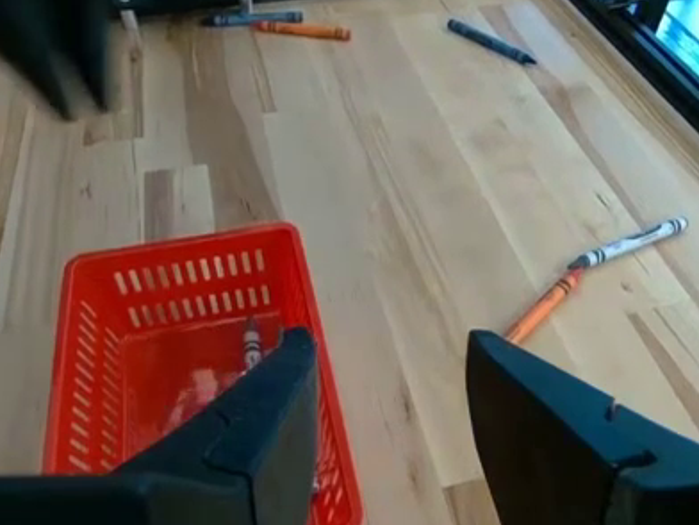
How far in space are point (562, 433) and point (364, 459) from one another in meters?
0.221

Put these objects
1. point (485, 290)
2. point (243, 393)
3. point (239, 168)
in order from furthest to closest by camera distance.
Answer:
point (239, 168) > point (485, 290) > point (243, 393)

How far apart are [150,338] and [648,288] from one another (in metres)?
0.288

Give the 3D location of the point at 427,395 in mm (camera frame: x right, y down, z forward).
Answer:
(40, 68, 298)

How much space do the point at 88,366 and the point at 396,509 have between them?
0.155 metres

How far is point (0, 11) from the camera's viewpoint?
0.245m

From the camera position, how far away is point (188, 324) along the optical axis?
1.031ft

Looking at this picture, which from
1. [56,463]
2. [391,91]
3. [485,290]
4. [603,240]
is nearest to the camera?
[56,463]

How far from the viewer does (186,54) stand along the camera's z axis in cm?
49.3

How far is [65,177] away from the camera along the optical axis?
15.57 inches

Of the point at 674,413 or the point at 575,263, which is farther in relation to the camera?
the point at 575,263

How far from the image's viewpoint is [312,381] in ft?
0.283

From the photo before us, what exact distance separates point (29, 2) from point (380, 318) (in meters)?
0.229

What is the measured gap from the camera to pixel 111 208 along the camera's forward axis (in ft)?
1.240

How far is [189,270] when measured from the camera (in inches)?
11.62

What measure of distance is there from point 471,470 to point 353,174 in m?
0.211

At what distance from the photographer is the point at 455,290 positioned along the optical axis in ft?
1.114

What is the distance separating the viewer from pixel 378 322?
1.066ft

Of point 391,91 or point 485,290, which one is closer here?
point 485,290

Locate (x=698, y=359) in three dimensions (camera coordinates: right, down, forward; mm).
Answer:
(190, 53, 312)

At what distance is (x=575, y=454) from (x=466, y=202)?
0.330 m

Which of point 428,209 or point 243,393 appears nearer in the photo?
point 243,393

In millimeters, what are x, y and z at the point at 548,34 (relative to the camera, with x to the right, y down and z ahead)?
(181, -207, 520)
